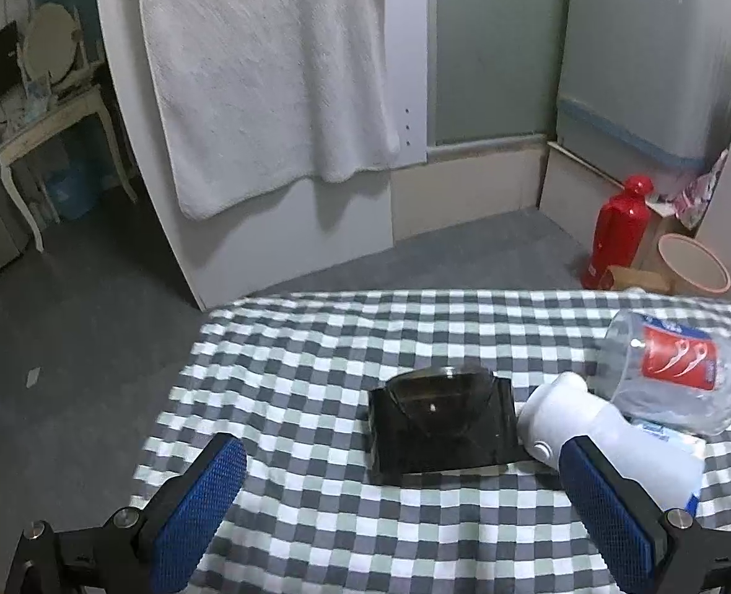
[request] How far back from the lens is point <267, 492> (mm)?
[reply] 173 millimeters.
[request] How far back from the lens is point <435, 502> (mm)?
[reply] 168 millimeters.
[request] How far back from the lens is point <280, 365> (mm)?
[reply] 231 millimeters.
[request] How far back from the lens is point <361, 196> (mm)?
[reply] 1023 millimeters.
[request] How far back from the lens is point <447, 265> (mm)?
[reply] 1106 millimeters.
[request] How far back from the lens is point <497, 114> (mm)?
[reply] 1035 millimeters.
